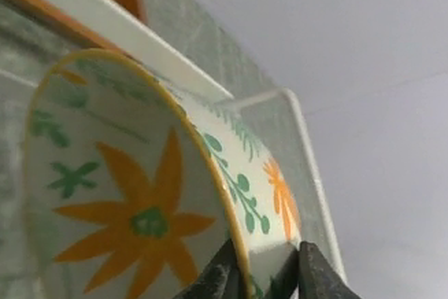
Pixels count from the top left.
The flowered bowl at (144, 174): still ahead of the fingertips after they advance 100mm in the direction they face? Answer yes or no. No
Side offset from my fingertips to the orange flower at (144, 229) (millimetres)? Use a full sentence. The lateral offset of the orange flower at (144, 229) from the gripper fingertips is 49mm to the left.
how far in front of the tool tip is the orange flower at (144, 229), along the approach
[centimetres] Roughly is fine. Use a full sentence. The approach depth from the fingertips to the orange flower at (144, 229) is about 3cm.
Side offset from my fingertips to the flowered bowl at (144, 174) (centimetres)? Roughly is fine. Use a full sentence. The left-right offset of the flowered bowl at (144, 174) with respect to the end effector is 5cm to the left.
